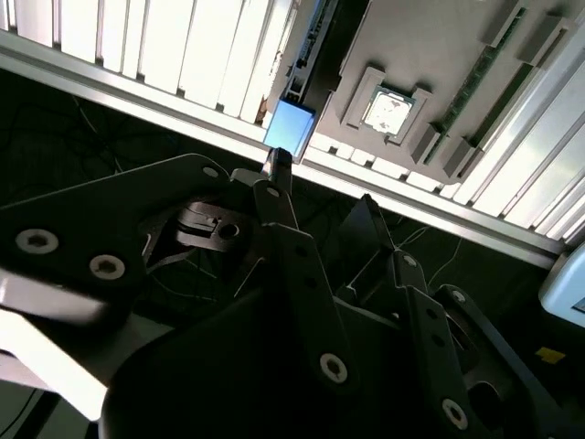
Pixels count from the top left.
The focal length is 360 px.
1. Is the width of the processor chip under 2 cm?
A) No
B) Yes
A
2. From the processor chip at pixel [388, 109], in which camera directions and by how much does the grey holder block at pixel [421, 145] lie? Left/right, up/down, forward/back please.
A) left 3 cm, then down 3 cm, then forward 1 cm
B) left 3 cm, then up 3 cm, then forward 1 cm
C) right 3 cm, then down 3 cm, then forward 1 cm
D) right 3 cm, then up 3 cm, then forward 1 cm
C
